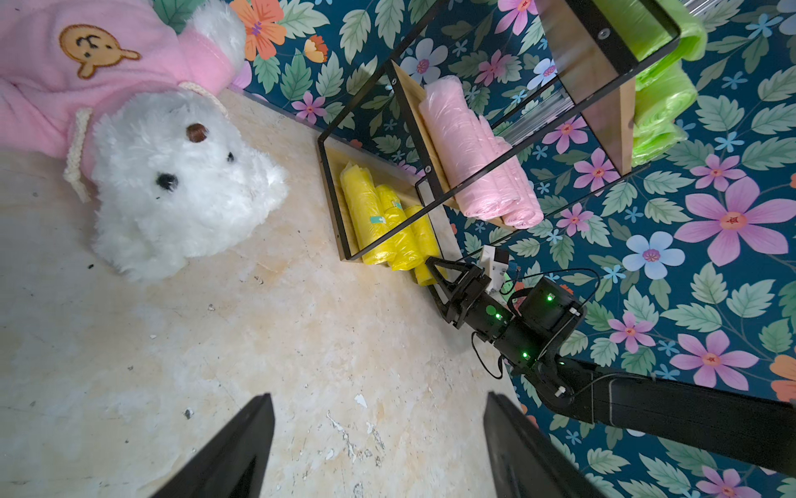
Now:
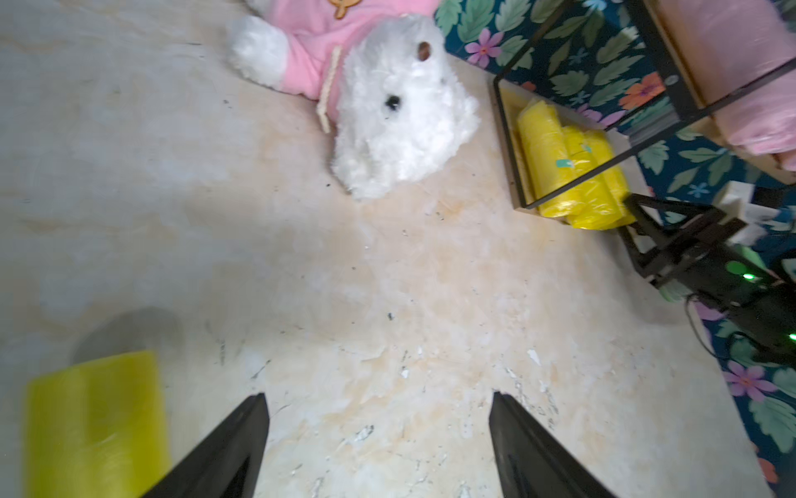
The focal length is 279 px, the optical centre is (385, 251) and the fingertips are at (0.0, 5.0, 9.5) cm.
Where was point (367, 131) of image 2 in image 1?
[135, 209]
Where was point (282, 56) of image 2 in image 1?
out of view
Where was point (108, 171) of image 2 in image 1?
out of view
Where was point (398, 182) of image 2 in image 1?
[191, 258]
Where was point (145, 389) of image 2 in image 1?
out of view
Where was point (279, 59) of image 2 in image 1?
out of view
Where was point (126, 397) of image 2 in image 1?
out of view
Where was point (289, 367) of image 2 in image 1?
out of view
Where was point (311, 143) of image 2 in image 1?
[61, 213]
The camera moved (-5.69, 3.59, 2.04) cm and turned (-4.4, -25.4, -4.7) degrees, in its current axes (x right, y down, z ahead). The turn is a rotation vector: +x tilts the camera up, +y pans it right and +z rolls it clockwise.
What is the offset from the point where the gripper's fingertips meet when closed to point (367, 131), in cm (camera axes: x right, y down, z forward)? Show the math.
Same point in image 1: (135, 209)
Lens distortion: small
Without the rotation = (135, 209) rotated by (4.4, 25.4, 4.7) degrees = (304, 187)
Parallax in x = 304 − 367 = -63 px
Pixels from centre = 304 − 385 = -81 px
Depth = (focal length × move right − pixels from centre × move ahead) ÷ parallax = (279 × (-5.69) − (-81) × 2.04) ÷ (-63) = (-1587.51 − (-165.24)) ÷ (-63) = -1422.27 ÷ (-63) = 22.6 cm
Right of the camera ≈ -1.4 cm
Down from the camera ≈ -9.1 cm
From the fingertips = (right, down, depth) − fingertips = (-1.4, -9.1, 22.6) − (0.0, 5.0, 9.5) = (-1.4, -14.1, 13.1) cm
Would the fingertips close on that exact spot? no
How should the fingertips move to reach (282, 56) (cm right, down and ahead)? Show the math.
Same point in image 1: out of view, so can't triangulate
Estimated depth ≈ 22.9 cm
Right of the camera ≈ -8.4 cm
Down from the camera ≈ -15.0 cm
From the fingertips = (right, down, depth) − fingertips = (-8.4, -15.0, 22.9) − (0.0, 5.0, 9.5) = (-8.4, -20.0, 13.4) cm
Would the fingertips close on that exact spot? no
